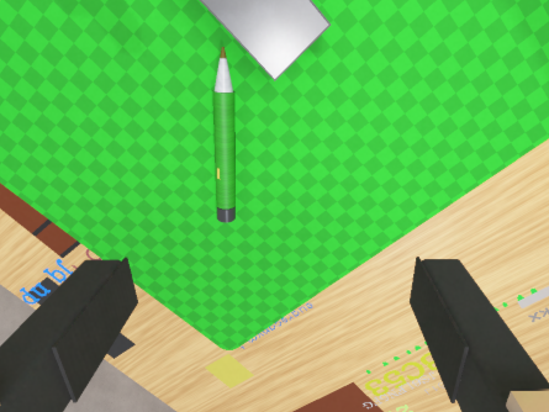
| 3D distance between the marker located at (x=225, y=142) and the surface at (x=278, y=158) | 1.7in |
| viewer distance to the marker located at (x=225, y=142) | 9.4in |
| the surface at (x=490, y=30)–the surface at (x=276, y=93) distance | 5.8in |
